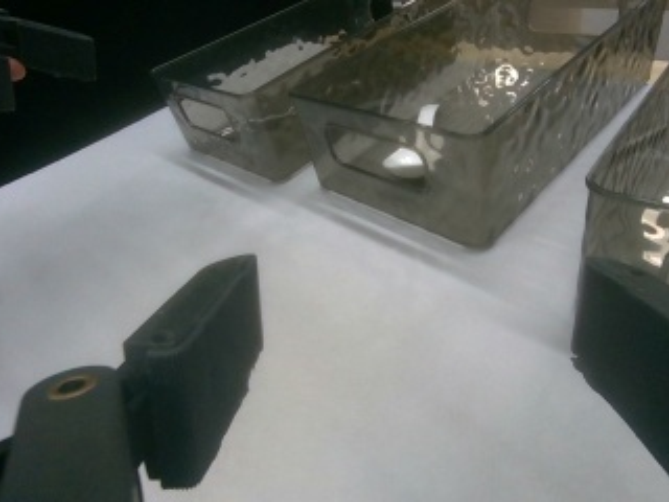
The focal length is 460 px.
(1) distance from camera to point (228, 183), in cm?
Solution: Roughly 39.1 centimeters from the viewpoint.
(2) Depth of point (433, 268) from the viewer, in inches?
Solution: Estimated at 10.3 inches.
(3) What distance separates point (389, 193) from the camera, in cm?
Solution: About 28.7 centimeters from the camera.
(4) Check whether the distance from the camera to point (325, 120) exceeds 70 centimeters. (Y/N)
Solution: N.
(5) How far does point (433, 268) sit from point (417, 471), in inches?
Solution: Looks like 4.5 inches.
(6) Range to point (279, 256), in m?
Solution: About 0.304 meters from the camera.
